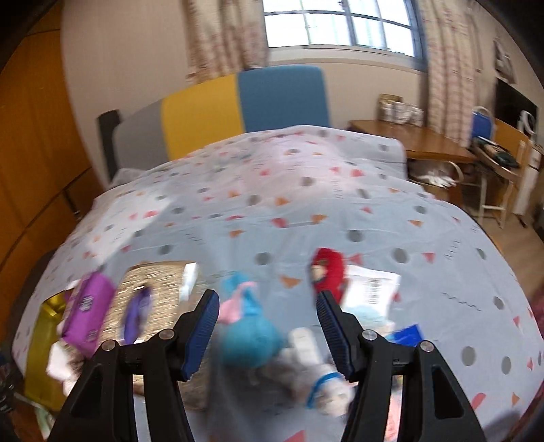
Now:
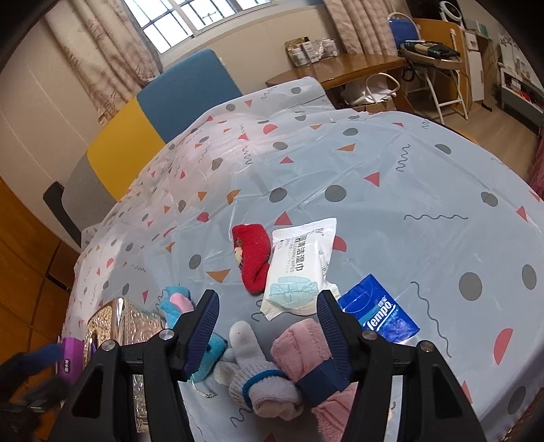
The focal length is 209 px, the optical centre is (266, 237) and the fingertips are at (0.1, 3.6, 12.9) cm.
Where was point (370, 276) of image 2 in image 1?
[415, 326]
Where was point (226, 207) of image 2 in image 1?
[308, 225]
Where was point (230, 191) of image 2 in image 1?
[317, 214]
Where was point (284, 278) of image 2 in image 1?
[360, 306]
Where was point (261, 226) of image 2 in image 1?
[343, 257]
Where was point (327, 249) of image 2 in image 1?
[391, 296]
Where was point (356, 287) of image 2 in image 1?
[406, 330]
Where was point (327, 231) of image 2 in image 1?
[393, 282]
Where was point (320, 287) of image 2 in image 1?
[385, 321]
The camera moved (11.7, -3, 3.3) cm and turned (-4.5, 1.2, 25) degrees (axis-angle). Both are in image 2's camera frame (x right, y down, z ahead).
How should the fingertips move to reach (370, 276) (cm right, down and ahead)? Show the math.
Same point in image 1: (415, 326)
Lens distortion: too large to triangulate
Depth: about 17.6 cm
Right of the camera: about 9.7 cm
Down from the camera: about 3.7 cm
Offset = (right, down, depth) - fingertips = (9.7, 3.7, 17.6) - (0.1, 3.6, 12.9) = (9.6, 0.1, 4.7) cm
Between the fingers? no
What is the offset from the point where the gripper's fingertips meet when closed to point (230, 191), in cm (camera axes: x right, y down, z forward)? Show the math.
Same point in image 1: (317, 214)
Lens distortion: small
Without the rotation = (317, 214) rotated by (4.5, -1.2, -25) degrees = (295, 179)
Disparity in x = 295 - 230 = 65 px
Pixels from centre = 295 - 266 = 29 px
Depth = (focal length * move right - pixels from centre * move ahead) / disparity = (209 * 11.7 - 29 * 3.3) / 65 = (2445.3 - 95.7) / 65 = 2349.6 / 65 = 36.1 cm
Right of the camera: about -6.6 cm
Down from the camera: about -8.1 cm
Offset = (right, down, depth) - fingertips = (-6.6, -8.1, 36.1) - (0.1, 3.6, 12.9) = (-6.7, -11.7, 23.2) cm
Between the fingers? no
